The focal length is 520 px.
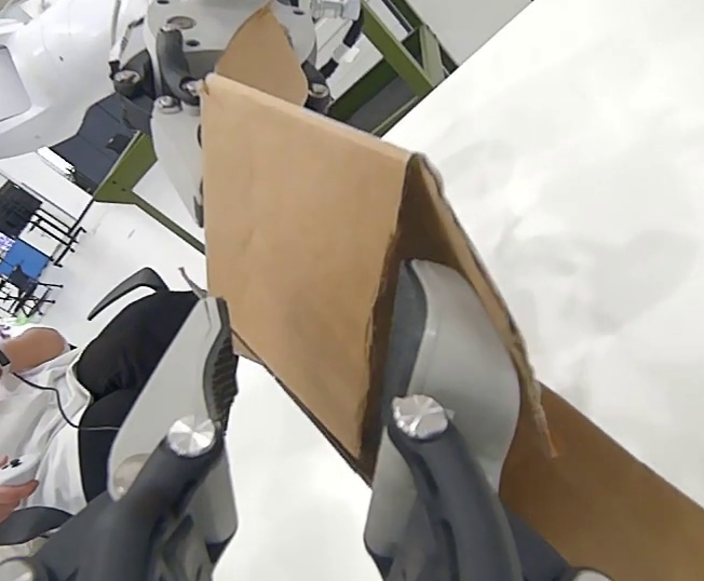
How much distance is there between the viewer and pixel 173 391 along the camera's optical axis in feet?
0.301

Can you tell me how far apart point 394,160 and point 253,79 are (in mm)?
121

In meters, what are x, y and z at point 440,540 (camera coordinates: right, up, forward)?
(0.012, -0.035, 0.070)

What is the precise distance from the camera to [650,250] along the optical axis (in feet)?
0.887

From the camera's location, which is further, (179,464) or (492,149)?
(492,149)

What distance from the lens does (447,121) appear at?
497 millimetres

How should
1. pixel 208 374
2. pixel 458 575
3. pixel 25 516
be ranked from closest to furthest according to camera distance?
1. pixel 458 575
2. pixel 208 374
3. pixel 25 516

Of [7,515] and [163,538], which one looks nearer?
[163,538]

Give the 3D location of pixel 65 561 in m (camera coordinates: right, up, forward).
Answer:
(-0.041, -0.039, 0.070)

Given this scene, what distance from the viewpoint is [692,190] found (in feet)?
0.884

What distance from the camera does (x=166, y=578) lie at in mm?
66

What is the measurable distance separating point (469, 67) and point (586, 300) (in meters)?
0.329

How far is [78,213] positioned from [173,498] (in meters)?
6.222

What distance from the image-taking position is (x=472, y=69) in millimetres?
513

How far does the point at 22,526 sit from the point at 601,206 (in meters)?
0.858

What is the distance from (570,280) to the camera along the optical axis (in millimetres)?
298

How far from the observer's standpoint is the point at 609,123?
339 millimetres

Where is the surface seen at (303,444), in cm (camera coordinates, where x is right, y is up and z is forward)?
(-3.7, -12.1, 40.4)

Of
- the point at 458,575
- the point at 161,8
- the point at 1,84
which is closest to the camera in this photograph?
the point at 458,575

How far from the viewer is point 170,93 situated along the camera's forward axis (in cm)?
20.0

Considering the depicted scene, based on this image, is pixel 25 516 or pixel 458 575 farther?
pixel 25 516

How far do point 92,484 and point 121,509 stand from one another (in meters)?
0.868

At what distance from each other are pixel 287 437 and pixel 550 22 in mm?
426
